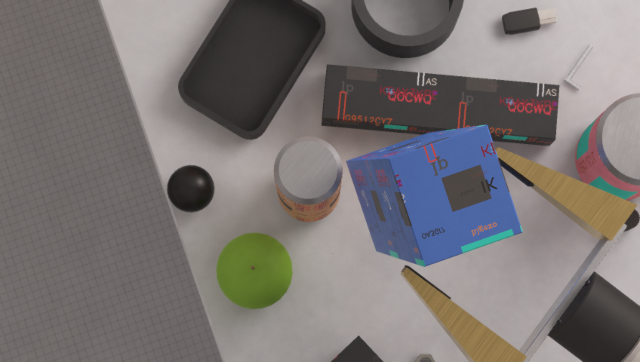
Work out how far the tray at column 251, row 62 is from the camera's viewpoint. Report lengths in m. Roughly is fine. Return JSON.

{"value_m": 1.4}

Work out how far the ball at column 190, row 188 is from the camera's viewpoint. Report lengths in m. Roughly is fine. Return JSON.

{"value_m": 1.3}

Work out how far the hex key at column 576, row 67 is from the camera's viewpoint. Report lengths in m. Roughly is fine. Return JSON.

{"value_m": 1.4}

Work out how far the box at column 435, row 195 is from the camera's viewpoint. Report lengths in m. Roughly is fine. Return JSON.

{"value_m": 1.0}

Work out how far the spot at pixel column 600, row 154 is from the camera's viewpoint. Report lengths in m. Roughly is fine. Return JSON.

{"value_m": 1.2}

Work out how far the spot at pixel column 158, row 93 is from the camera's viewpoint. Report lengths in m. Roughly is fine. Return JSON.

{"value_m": 1.4}

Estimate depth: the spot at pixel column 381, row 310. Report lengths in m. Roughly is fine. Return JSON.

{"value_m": 1.3}

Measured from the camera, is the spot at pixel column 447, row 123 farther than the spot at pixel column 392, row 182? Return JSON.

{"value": true}

